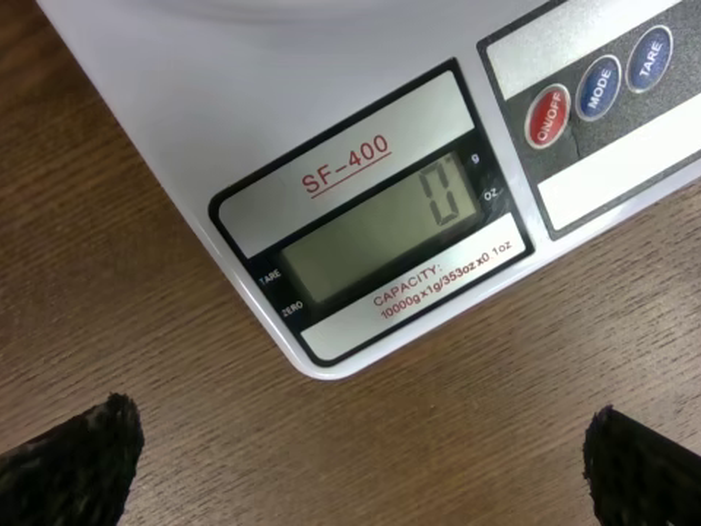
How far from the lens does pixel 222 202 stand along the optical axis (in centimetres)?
11.3

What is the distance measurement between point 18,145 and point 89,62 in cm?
4.2

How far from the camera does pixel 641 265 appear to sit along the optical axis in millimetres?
149

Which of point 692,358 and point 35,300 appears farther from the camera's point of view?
point 692,358

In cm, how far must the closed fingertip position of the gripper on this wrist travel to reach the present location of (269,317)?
4.4

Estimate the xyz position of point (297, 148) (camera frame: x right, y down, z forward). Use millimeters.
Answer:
(-12, -27, 111)

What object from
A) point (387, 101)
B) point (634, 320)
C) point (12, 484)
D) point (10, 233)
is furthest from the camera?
point (634, 320)

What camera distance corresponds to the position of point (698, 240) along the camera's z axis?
14.9cm

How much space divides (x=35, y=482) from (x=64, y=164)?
0.090 metres

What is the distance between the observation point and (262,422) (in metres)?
0.154

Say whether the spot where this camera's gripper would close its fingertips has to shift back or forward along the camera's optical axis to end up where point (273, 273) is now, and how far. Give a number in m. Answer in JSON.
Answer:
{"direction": "forward", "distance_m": 0.026}

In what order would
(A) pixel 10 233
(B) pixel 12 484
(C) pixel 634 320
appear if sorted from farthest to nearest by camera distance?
(C) pixel 634 320 > (A) pixel 10 233 > (B) pixel 12 484

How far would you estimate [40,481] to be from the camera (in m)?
0.069

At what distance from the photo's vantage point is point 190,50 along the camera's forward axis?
103mm

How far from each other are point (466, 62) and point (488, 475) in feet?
0.447

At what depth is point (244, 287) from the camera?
12.2 cm

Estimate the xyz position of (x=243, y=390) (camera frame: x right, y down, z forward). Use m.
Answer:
(-0.034, 0.040, 0.151)

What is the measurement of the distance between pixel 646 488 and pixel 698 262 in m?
0.108

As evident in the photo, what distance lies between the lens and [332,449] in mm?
158

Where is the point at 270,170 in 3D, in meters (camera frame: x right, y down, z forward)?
(-0.019, -0.022, 0.112)

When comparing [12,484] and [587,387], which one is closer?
[12,484]

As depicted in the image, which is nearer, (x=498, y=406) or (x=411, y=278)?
(x=411, y=278)

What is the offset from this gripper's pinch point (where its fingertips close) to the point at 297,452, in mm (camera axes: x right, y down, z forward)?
(-21, 29, 62)

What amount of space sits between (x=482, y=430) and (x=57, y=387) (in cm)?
13.6

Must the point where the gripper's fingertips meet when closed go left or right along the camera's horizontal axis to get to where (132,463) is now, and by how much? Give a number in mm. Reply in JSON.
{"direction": "left", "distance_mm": 47}

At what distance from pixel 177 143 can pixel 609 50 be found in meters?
0.106

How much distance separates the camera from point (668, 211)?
0.145 metres
